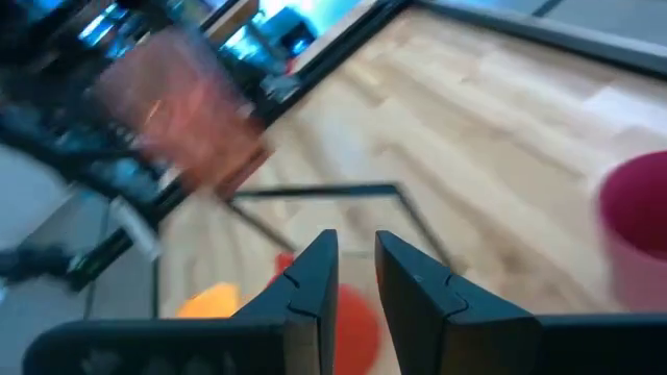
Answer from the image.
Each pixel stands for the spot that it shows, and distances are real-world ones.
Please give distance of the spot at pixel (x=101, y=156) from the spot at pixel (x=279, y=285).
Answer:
My estimate is 74.1 centimeters.
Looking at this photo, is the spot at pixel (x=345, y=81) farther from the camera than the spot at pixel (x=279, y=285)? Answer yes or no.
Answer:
yes
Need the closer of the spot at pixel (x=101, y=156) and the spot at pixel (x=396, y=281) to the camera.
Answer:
Should be the spot at pixel (x=396, y=281).
